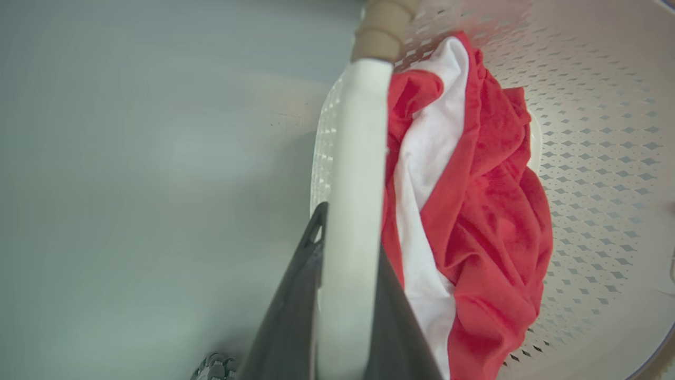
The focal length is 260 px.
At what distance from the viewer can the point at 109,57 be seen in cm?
26.4

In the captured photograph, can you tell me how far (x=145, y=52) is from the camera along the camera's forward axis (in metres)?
0.276

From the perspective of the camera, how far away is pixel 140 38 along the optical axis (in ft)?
0.893

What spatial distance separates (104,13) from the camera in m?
0.255

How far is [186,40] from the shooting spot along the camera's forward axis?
28.5cm

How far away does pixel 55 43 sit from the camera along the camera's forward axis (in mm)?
243

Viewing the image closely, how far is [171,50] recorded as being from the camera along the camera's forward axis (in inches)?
11.17
